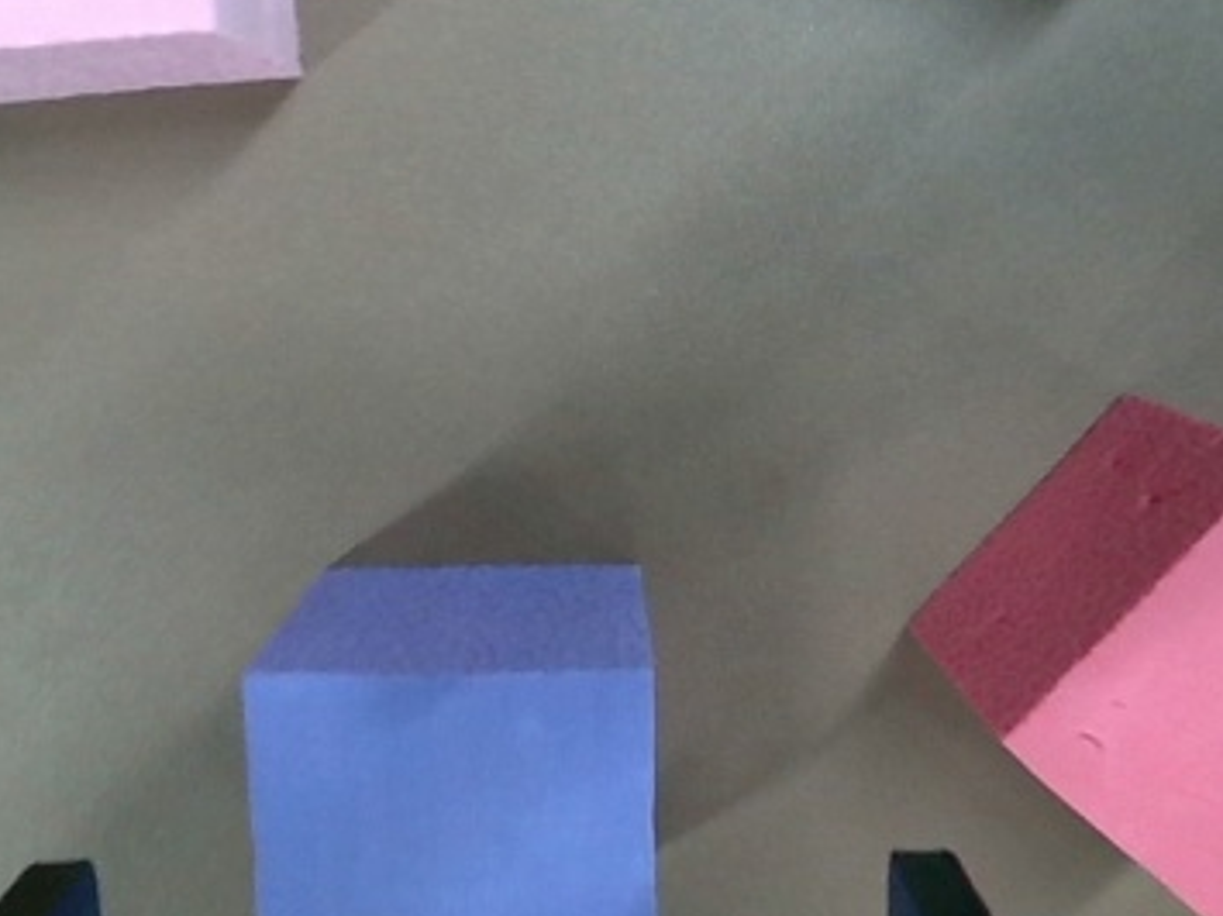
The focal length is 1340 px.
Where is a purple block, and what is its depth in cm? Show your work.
Position in the image: (449, 717)
Edge pixels: (254, 812), (654, 804)
Size in pixels = √((654 − 254)² + (812 − 804)²) = 400 px
Real size ≈ 5.9 cm
Depth = focal length × real size ÷ size in pixels = 1340 × 5.9 ÷ 400 = 19.8 cm
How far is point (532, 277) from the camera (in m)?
0.244
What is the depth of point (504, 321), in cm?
24.5
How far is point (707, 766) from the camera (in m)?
0.256
